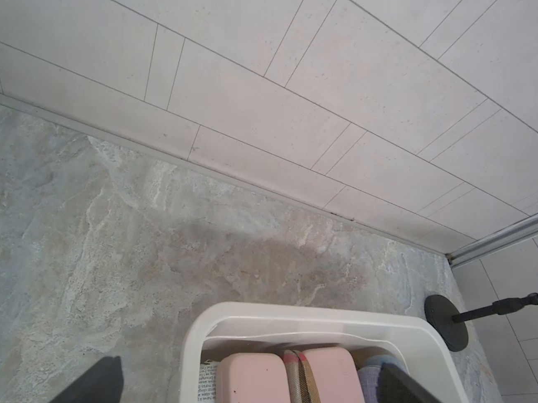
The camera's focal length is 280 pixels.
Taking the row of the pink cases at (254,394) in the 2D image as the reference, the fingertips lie above it.
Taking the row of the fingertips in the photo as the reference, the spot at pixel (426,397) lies below it.
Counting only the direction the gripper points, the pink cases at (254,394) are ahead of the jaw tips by 0.088 metres.
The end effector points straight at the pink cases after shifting 0.001 metres right and 0.160 metres down.
